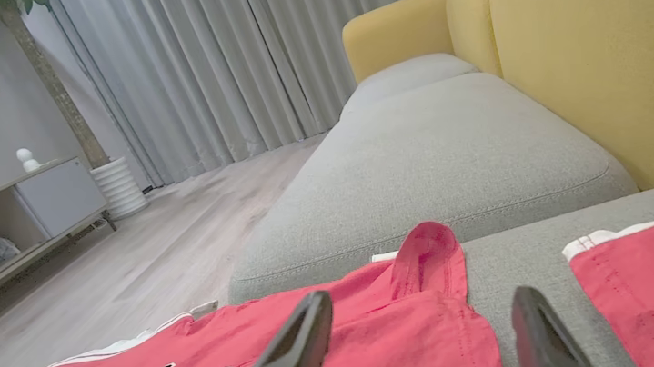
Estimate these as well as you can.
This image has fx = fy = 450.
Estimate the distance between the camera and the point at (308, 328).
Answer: 0.09 metres
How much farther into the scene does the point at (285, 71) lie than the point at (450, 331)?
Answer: 3.48 metres
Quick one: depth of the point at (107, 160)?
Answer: 3.42 metres
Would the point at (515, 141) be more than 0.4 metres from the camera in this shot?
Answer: Yes
